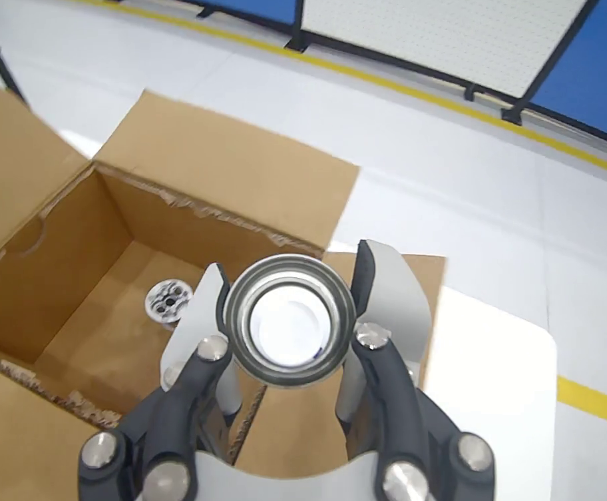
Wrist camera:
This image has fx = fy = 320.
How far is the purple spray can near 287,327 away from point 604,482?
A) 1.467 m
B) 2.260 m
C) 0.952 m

A

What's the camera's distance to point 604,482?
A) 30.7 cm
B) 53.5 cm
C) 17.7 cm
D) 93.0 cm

D

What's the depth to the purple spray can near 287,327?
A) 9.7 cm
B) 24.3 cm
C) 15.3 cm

A

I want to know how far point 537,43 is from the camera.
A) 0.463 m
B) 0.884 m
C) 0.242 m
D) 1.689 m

D

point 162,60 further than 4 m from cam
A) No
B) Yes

A

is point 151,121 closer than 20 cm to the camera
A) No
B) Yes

A

